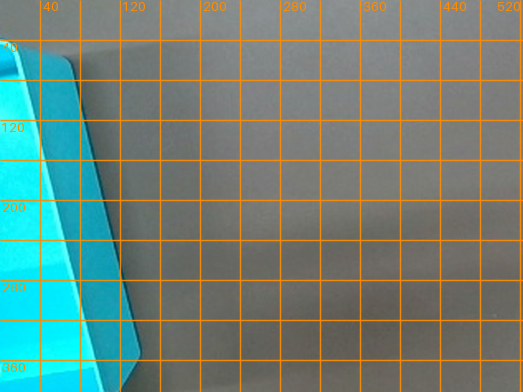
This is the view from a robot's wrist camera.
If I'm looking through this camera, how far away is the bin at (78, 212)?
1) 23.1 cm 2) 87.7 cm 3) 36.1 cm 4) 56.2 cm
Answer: 4) 56.2 cm
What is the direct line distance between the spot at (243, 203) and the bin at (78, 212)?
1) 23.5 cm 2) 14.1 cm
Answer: 2) 14.1 cm
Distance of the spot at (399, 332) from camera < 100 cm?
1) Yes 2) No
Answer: 1) Yes
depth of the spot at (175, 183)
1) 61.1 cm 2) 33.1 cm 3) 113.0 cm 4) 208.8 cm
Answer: 1) 61.1 cm
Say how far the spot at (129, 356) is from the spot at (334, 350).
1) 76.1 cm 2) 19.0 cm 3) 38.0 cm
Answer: 2) 19.0 cm
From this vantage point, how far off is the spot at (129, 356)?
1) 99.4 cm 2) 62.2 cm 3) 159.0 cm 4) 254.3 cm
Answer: 2) 62.2 cm
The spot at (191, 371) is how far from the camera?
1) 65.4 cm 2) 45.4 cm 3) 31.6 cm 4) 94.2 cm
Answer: 1) 65.4 cm
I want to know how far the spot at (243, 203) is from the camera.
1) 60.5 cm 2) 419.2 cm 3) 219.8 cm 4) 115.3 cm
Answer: 1) 60.5 cm
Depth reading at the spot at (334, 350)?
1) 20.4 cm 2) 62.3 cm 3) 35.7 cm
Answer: 2) 62.3 cm
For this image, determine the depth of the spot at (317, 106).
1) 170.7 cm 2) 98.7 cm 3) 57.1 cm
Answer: 3) 57.1 cm
